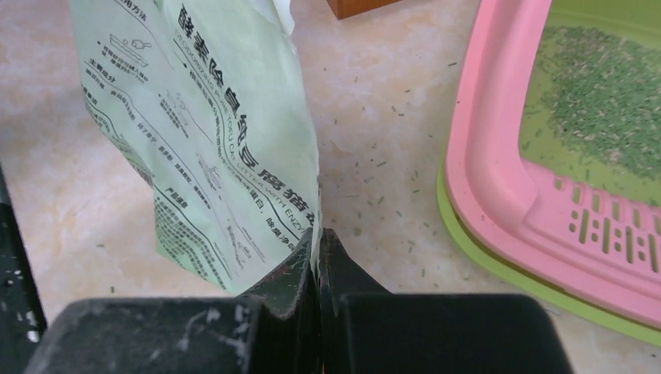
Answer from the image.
> Is it the case that the spot at pixel 492,276 is closer to the camera than the spot at pixel 43,58? True or false?
true
> I want to know how far the spot at pixel 51,273 is from the camera. I need it in centimeters.
about 30.9 centimeters
> Which has the larger distance to the camera, the spot at pixel 94,266 or the spot at pixel 470,83?
the spot at pixel 94,266
> The spot at pixel 544,298 — depth, in centimeters?
about 20.5 centimeters
> What distance separates the spot at pixel 92,168 from the camera, in centimeters?
about 35.0 centimeters
